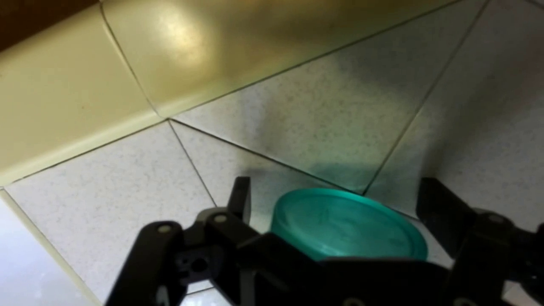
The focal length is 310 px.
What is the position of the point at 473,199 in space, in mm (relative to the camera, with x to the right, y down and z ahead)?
(104, 24, 163)

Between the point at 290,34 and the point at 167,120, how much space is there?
2.84 inches

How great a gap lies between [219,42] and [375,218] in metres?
0.109

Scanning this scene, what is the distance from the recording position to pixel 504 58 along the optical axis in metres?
0.134

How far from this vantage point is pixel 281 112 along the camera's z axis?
0.491 ft

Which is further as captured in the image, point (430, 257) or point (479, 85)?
point (430, 257)

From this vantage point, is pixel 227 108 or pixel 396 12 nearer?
pixel 396 12

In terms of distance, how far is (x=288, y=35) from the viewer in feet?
0.439

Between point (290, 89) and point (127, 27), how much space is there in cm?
7.5

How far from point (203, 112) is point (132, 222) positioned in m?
0.082

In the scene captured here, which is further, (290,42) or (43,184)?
(43,184)

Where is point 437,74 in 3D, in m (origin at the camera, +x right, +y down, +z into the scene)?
(0.073, -0.035, 0.139)

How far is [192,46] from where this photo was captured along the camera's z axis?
136mm

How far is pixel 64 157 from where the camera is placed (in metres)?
0.161

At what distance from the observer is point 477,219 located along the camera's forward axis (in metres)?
0.117

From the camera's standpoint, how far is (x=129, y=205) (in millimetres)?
176

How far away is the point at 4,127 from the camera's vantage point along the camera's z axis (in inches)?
6.06

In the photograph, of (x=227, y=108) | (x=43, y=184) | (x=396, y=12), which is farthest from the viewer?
(x=43, y=184)

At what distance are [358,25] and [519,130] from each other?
0.302 ft

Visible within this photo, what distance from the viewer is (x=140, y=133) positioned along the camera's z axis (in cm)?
15.7

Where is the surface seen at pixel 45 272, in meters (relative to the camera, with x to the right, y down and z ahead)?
(-0.148, 0.076, 0.201)

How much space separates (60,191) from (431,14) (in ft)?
0.675

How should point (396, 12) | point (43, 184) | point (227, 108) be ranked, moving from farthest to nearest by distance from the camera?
point (43, 184)
point (227, 108)
point (396, 12)
